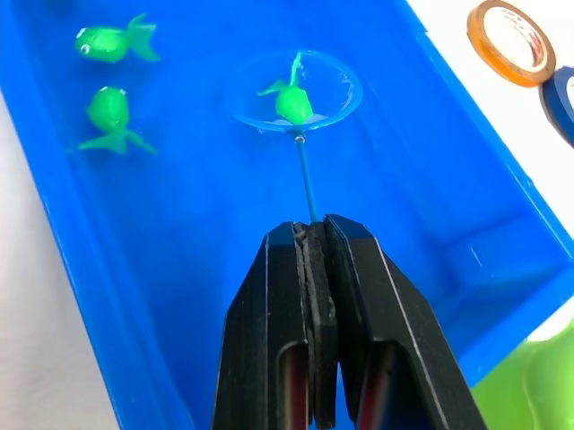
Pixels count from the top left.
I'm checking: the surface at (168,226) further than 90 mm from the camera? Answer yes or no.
yes
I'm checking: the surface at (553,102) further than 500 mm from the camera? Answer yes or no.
no
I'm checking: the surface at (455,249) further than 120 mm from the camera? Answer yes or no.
yes
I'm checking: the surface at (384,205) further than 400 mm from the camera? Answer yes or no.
no
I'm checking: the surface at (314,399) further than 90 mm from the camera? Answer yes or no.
no
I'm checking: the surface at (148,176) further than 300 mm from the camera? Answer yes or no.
no
